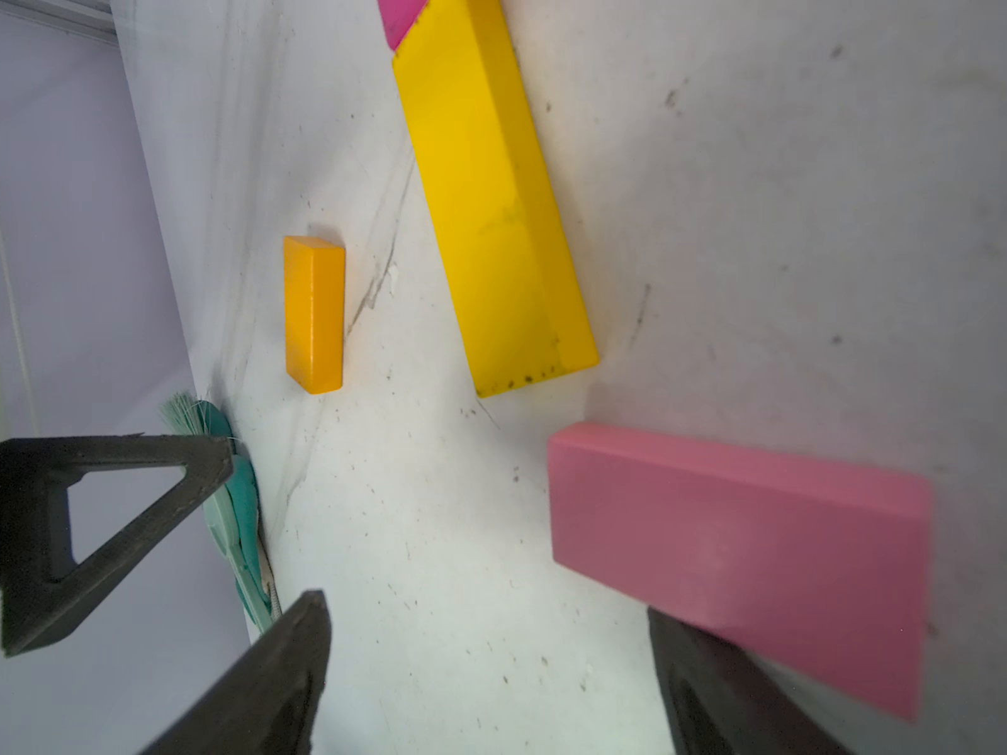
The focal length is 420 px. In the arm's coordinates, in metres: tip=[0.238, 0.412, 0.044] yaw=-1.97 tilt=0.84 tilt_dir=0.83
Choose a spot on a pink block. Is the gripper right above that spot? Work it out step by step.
Pink block: pixel (741, 562)
Where the gripper would land: (571, 551)
Offset right in the picture ≈ 0.042 m
Offset up in the picture ≈ 0.025 m (measured in the arm's xy plane; from this camera angle, the point appears below the landing spot)
Picture right, in the arm's axes = (cos(yaw), sin(yaw)) = (cos(-1.97), sin(-1.97)) = (-0.389, -0.921)
Picture up, in the arm's axes = (-sin(yaw), cos(yaw)) = (0.921, -0.389)
Move = offset right * picture right + offset up * picture up = 0.042 * (-0.389, -0.921) + 0.025 * (0.921, -0.389) = (0.007, -0.048) m
Goal = tip + move = (0.238, 0.412) + (0.007, -0.048) = (0.245, 0.364) m
Length of the move = sqrt(0.007^2 + (-0.048)^2) = 0.049 m
Lined up (within 0.02 m)? 0.049 >= 0.02, so no
